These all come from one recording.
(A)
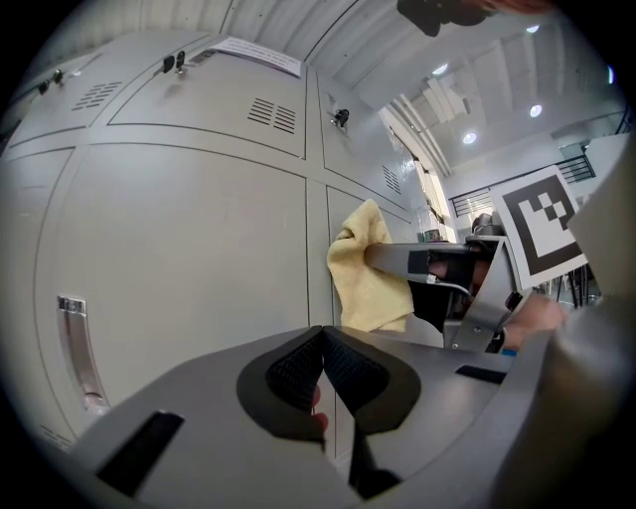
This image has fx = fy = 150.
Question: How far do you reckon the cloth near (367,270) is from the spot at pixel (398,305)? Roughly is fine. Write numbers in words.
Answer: five centimetres

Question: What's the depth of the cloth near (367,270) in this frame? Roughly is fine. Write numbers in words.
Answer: sixteen centimetres

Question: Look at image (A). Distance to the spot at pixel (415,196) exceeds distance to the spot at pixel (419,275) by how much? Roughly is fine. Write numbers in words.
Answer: forty-six centimetres

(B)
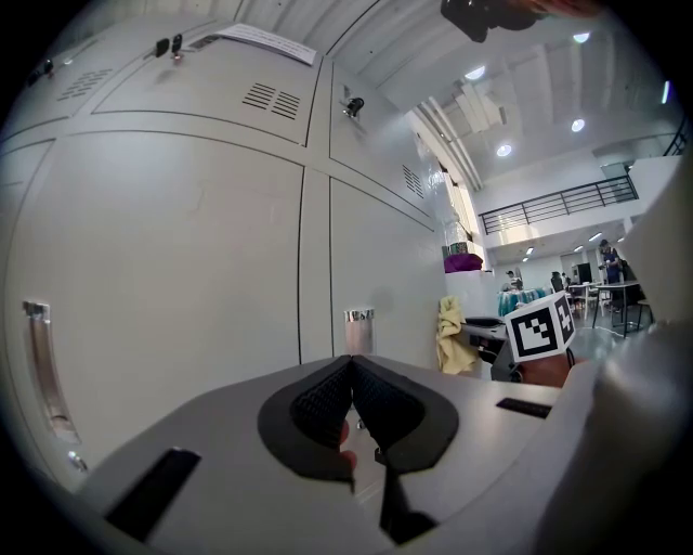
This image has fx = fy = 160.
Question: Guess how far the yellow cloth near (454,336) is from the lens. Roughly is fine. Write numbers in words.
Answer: twenty-five centimetres

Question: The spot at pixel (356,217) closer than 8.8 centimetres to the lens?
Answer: nope

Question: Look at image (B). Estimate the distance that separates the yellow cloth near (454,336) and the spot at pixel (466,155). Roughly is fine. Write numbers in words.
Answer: five hundred ninety-nine centimetres

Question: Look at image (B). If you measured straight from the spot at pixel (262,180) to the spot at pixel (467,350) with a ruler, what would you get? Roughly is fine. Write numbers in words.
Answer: thirty-eight centimetres

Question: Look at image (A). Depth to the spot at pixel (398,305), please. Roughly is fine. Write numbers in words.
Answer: fourteen centimetres

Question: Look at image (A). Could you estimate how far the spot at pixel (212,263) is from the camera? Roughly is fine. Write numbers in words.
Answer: ten centimetres

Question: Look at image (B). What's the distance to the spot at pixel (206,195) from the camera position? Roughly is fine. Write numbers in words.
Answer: nine centimetres

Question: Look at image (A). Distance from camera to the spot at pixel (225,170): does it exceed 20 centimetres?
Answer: nope

